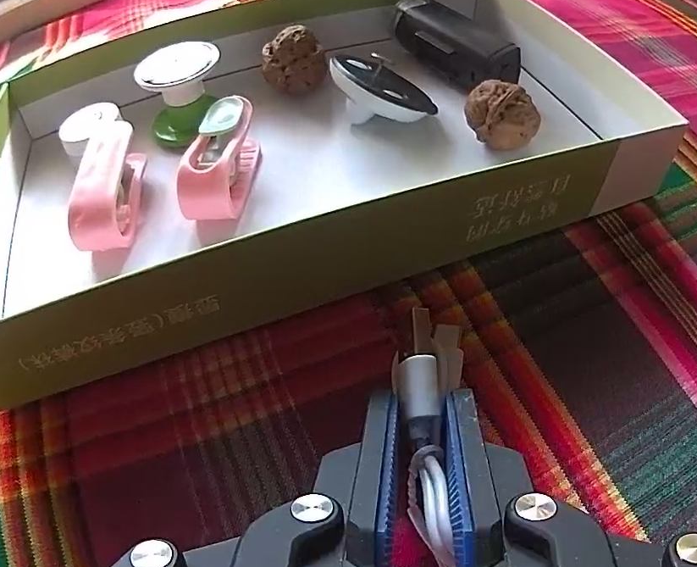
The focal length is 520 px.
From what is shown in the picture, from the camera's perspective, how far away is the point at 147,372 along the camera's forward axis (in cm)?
14.0

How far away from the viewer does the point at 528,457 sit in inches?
4.69

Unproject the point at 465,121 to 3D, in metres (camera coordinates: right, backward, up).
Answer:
(0.046, -0.198, 0.065)

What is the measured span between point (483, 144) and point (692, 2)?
312 millimetres

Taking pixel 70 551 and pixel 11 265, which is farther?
pixel 11 265

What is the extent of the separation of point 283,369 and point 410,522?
5.2cm

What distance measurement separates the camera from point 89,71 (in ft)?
0.653

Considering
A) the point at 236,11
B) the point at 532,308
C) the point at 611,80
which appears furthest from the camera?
the point at 236,11

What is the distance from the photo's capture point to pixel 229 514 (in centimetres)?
11.5

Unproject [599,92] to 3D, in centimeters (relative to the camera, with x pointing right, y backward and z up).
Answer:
(9.8, -18.1, 7.7)

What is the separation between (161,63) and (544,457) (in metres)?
0.186

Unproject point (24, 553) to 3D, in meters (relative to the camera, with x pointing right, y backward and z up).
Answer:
(-0.090, -0.107, -0.071)

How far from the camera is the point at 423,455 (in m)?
0.106

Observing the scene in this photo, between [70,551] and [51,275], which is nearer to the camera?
[70,551]

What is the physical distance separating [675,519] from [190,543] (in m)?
0.120

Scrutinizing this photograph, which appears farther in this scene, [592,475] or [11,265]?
[11,265]

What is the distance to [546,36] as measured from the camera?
19.8 cm

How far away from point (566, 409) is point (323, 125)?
13.8 centimetres

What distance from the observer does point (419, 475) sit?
0.347 ft

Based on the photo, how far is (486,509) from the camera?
76 mm

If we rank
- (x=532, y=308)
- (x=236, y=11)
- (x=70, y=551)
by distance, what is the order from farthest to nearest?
(x=236, y=11) → (x=532, y=308) → (x=70, y=551)

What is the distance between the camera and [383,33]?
237 millimetres
